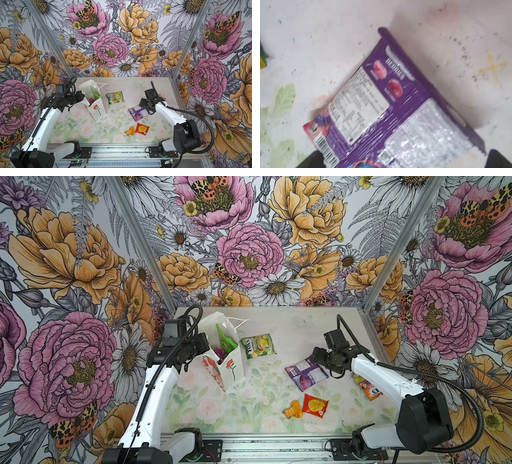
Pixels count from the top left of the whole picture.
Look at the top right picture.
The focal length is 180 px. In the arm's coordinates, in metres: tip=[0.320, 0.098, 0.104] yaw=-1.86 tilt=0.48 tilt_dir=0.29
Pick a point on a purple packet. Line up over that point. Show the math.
Purple packet: pixel (389, 111)
Spot straight below the gripper: (423, 113)
Gap right in the image ≈ -0.033 m
Gap up in the image ≈ -0.001 m
Image right, in the arm's axes = (cos(yaw), sin(yaw)) = (cos(-1.86), sin(-1.86)) = (-0.285, -0.958)
Image up, in the arm's axes = (-sin(yaw), cos(yaw)) = (0.958, -0.285)
Move = gap right * image right + gap up * image up = -0.033 * (-0.285, -0.958) + (-0.001) * (0.958, -0.285) = (0.008, 0.032) m
Target = tip + move = (0.320, 0.098) + (0.008, 0.032) = (0.328, 0.130) m
Distance to move = sqrt(0.008^2 + 0.032^2) = 0.033 m
Already lined up (within 0.02 m)? 0.033 >= 0.02, so no
